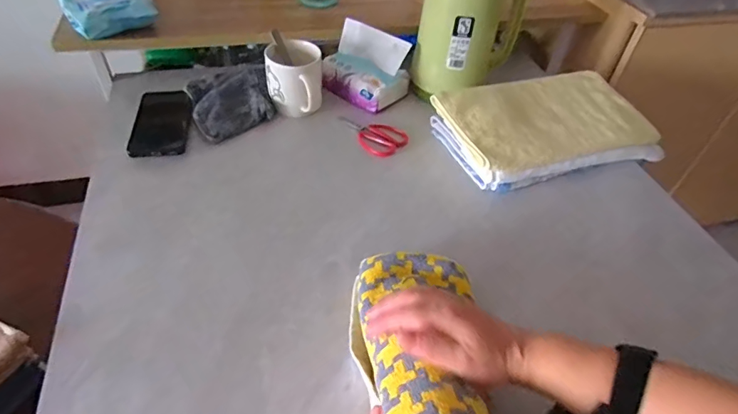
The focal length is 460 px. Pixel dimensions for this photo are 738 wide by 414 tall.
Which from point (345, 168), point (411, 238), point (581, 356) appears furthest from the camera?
point (345, 168)

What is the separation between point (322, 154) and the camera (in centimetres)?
68.8

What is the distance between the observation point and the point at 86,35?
67.7cm

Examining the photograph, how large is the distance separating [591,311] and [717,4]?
3.274 feet

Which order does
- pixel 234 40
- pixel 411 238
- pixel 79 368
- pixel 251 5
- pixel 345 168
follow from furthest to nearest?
pixel 251 5, pixel 234 40, pixel 345 168, pixel 411 238, pixel 79 368

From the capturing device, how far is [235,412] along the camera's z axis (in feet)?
1.36

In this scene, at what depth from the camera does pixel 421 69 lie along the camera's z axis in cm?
76.0

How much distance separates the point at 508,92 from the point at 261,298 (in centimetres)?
49.4

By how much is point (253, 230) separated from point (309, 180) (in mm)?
121

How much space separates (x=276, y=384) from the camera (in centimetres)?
43.6

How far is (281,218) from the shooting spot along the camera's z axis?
0.59 meters

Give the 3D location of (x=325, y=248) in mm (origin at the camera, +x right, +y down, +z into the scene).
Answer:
(-54, 51, 563)

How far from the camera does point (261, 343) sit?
46.2cm

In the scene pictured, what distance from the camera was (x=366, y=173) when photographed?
2.170ft

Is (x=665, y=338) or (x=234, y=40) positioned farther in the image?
(x=234, y=40)

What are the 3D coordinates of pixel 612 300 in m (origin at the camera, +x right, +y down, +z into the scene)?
(0.286, 0.110, 0.540)

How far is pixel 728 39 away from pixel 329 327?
118.4 centimetres

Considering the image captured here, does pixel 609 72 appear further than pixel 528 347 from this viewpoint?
Yes

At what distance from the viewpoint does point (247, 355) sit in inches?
17.85

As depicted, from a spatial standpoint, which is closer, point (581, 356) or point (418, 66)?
point (581, 356)

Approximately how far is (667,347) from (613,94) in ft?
1.44

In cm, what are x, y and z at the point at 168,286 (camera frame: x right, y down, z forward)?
(-21.6, 8.5, 49.4)

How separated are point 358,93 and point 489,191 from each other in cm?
26.8
